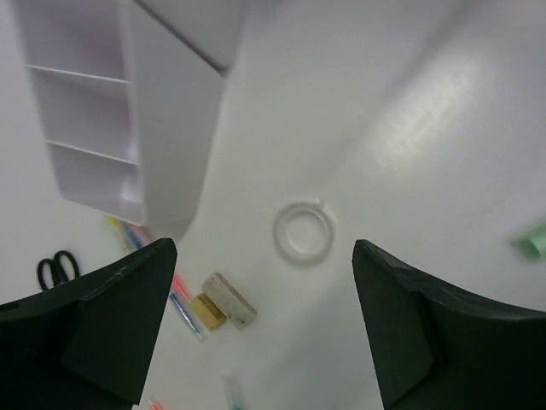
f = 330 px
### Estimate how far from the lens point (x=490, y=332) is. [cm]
Approx. 5.5 cm.

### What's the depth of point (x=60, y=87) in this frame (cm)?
Approx. 24.7 cm.

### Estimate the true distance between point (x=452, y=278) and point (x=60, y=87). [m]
Approx. 0.329 m.

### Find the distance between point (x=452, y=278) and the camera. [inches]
Approx. 9.9 in.

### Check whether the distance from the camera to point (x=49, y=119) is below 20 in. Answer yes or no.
Yes.

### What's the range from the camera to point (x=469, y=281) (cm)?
Approx. 24.7 cm.

